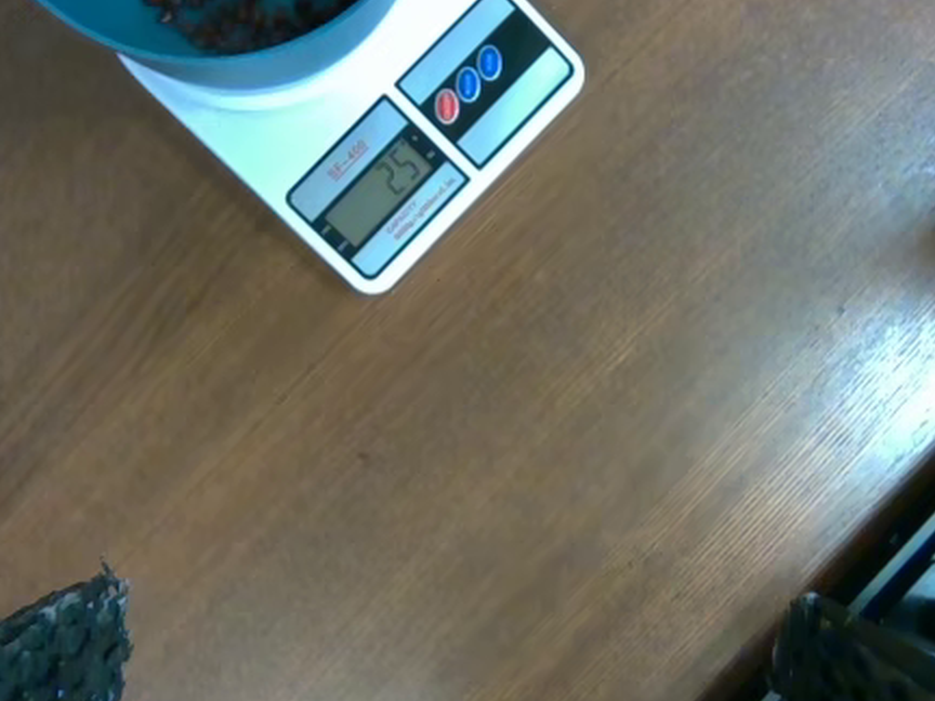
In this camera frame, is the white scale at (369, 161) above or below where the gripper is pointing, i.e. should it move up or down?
Up
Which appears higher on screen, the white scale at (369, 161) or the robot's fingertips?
The white scale at (369, 161)
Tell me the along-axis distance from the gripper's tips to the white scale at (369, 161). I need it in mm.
266 mm
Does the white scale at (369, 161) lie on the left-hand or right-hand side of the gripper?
Left
